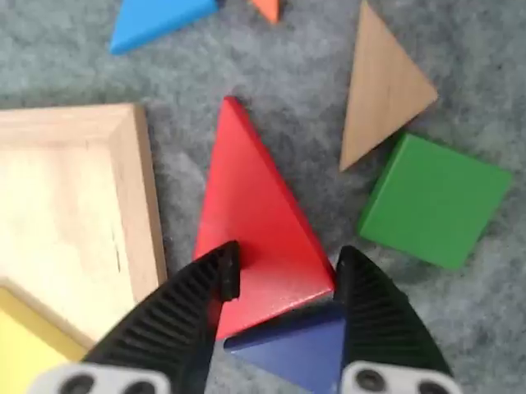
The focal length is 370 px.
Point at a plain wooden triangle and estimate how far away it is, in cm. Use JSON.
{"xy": [382, 82], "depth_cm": 11.1}
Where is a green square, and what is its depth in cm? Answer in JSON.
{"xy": [431, 201], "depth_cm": 11.6}
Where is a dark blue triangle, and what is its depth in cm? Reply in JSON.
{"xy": [300, 353], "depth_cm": 13.5}
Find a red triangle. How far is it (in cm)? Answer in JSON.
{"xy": [251, 222], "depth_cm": 12.8}
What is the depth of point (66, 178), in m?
0.134
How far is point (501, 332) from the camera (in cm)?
14.0
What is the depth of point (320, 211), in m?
0.130
